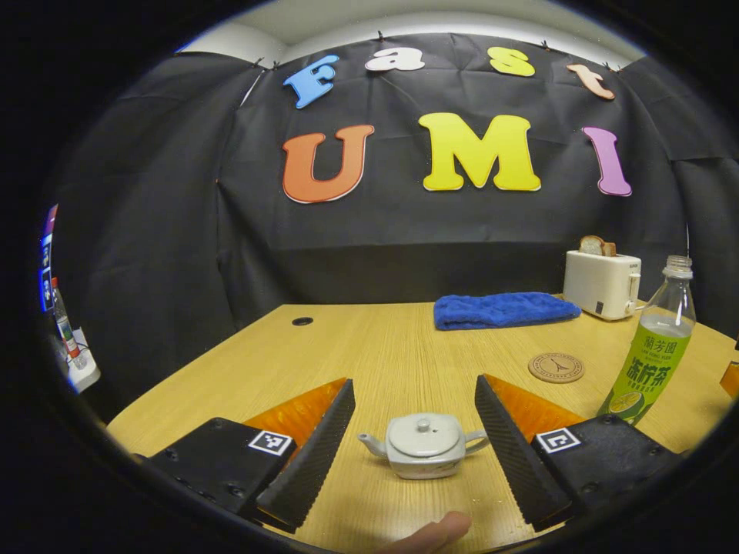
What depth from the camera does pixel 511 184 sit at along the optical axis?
1.688ft

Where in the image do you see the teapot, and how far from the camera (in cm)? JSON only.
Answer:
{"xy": [424, 445], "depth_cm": 11.0}

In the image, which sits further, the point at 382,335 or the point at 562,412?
the point at 382,335

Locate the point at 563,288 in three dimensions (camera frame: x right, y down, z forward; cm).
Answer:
(51.9, 3.5, 51.5)

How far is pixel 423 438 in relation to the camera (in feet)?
0.38

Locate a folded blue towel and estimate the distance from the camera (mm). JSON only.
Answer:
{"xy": [505, 310], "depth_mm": 431}

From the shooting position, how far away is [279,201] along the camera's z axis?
2.202 ft

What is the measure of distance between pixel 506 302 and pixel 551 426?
452 mm

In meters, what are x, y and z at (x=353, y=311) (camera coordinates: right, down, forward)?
(-0.040, 0.095, 0.601)

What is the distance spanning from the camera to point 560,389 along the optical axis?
0.20 meters

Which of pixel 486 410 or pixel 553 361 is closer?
pixel 486 410

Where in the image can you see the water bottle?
(651,346)

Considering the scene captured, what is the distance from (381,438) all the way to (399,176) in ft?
2.05

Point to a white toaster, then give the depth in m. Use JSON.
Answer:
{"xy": [603, 283], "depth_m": 0.327}

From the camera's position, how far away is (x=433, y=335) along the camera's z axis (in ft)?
1.38

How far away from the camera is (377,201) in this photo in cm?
60.4

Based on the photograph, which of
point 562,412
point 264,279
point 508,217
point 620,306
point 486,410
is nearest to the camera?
point 562,412

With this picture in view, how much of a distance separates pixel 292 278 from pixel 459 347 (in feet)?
1.63

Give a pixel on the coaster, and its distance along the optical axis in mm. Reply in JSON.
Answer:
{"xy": [556, 367], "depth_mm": 243}

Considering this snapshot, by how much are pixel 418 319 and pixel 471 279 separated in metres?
0.19

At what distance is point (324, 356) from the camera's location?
0.38m

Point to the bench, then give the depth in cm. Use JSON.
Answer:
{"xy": [397, 346], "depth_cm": 39.6}

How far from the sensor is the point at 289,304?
71.4 cm
